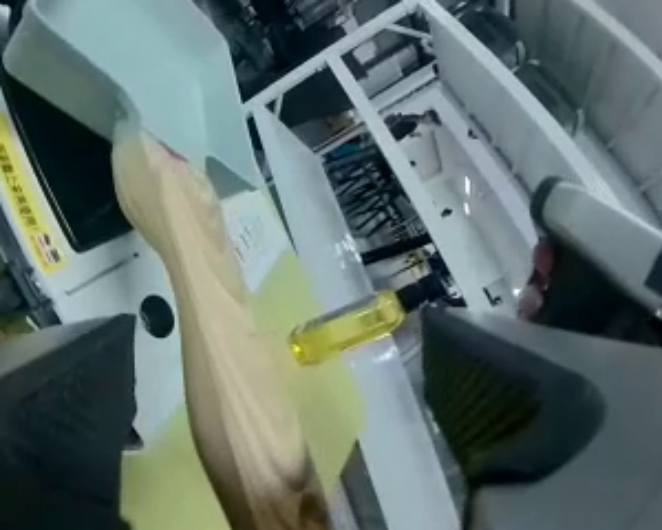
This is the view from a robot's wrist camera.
**Question:** Say the depth of the stove at pixel (38, 175). Report lengths in centimetres.
**Answer:** ~11.1 centimetres

**Question:** Point (389, 299) is how far from the camera? Report lengths in centimetres.
**Answer:** ~41.9 centimetres

**Question:** Quick one: point (347, 288) nearer the lens than point (274, 3)? Write 1 for yes and 0 for no.
**Answer:** 1

**Question:** Where along the depth axis is point (438, 226), counting from the camera? Report lengths in centimetres.
**Answer:** ~90.1 centimetres

**Question:** Tell me if point (16, 16) is farther away than point (455, 7). Write 1 for yes and 0 for no.
**Answer:** 0

**Question:** depth from camera for point (466, 34)
Report lengths in centimetres.
**Answer:** ~89.9 centimetres

**Question:** Give the 3D distance separating point (455, 7) and the stove at pixel (38, 175). Report lengths in centimetres.
**Answer:** ~707.8 centimetres

**Question:** I need the actual distance from point (274, 3) to point (16, 16), not the on-screen one. Report lengths in centimetres.
**Answer:** ~399.1 centimetres

